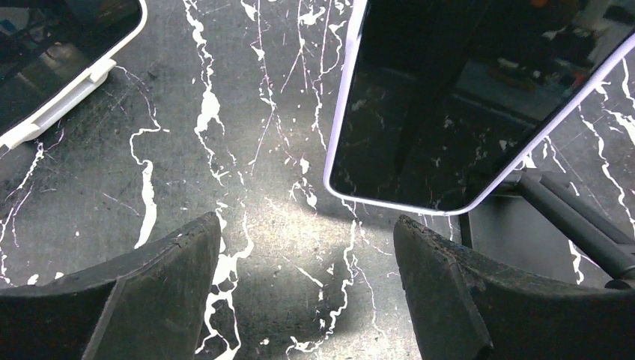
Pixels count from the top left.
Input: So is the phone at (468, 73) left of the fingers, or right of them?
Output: Right
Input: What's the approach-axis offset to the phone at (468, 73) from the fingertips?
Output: 0.7 in
